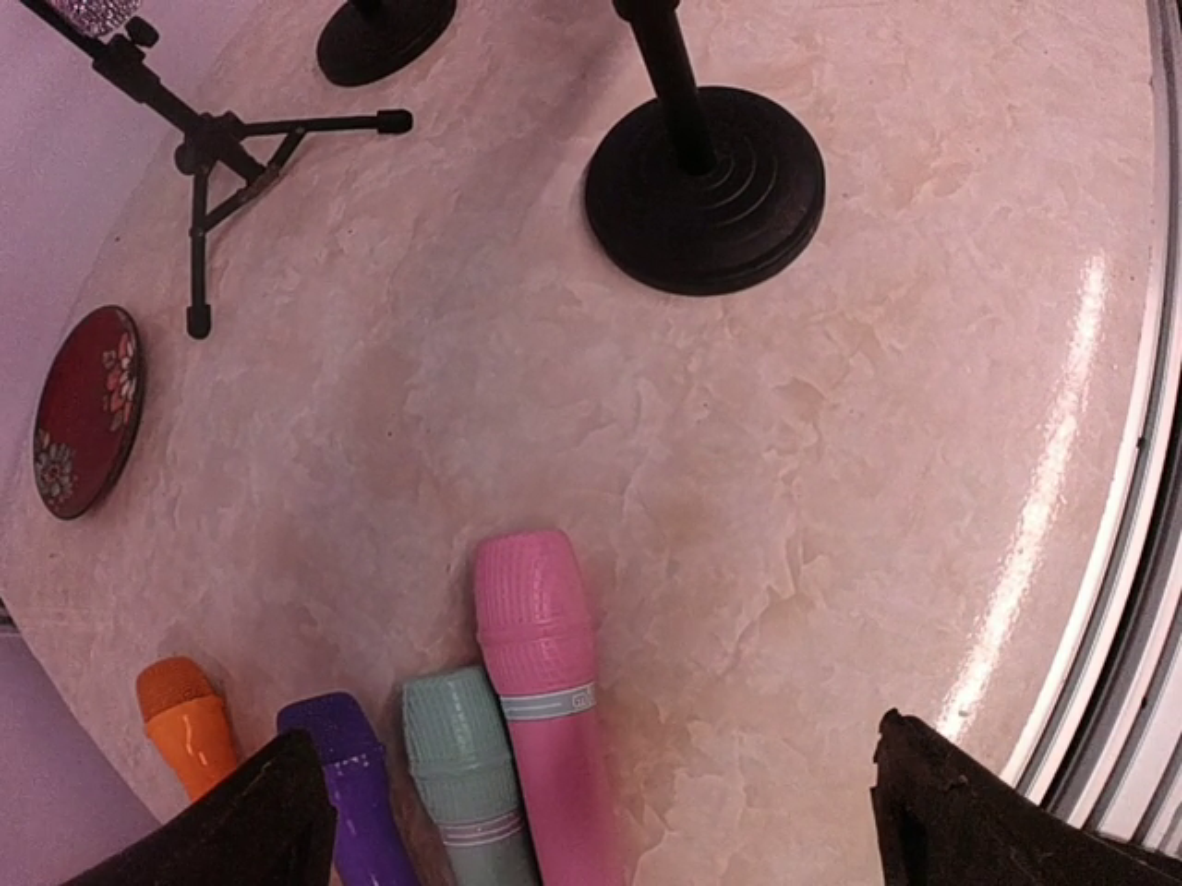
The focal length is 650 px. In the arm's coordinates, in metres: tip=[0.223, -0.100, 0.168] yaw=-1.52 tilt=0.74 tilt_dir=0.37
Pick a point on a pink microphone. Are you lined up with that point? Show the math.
Pink microphone: at (530, 608)
Spot straight below the gripper: (716, 663)
Offset right in the image ≈ -0.061 m
Offset up in the image ≈ 0.025 m
Image right, in the arm's axes = (cos(yaw), sin(yaw)) = (cos(-1.52), sin(-1.52)) = (0.051, -0.999)
Image up, in the arm's axes = (-sin(yaw), cos(yaw)) = (0.999, 0.051)
Move = offset right * image right + offset up * image up = -0.061 * (0.051, -0.999) + 0.025 * (0.999, 0.051) = (0.022, 0.062) m
New position = tip + move = (0.223, -0.100) + (0.022, 0.062) = (0.245, -0.038) m
Length of the move = sqrt(0.022^2 + 0.062^2) = 0.066 m
Lined up (within 0.02 m)? 0.066 >= 0.02, so no
